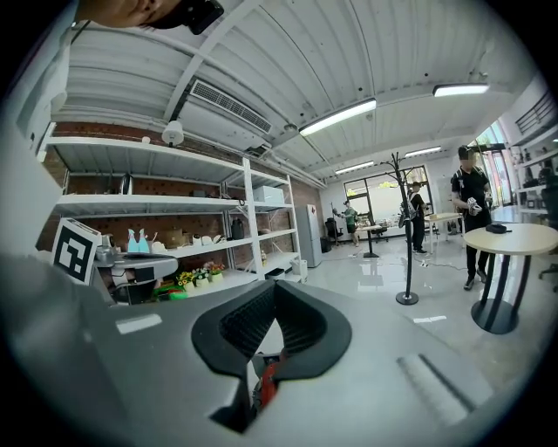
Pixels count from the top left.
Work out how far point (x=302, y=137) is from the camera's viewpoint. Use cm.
246.7
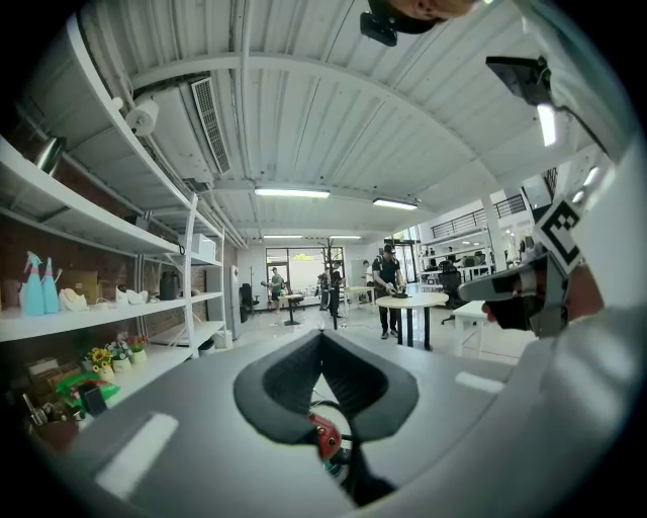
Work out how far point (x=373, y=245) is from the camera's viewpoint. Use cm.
530.1
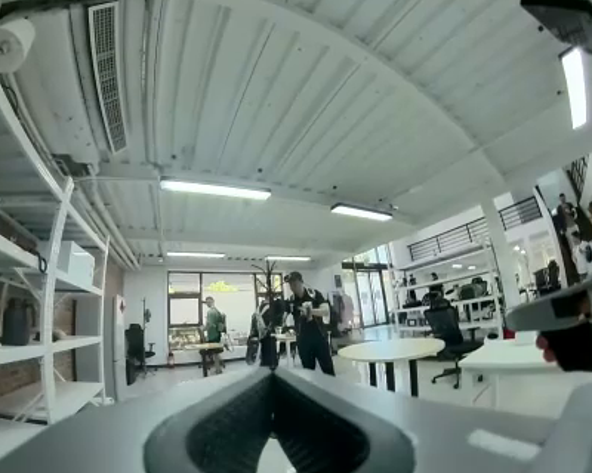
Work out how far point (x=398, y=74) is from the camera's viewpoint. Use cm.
140.3
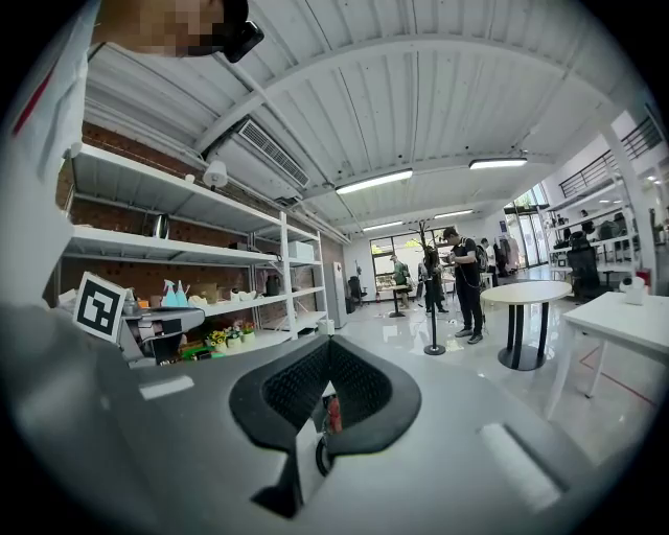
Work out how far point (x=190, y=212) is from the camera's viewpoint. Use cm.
108.7
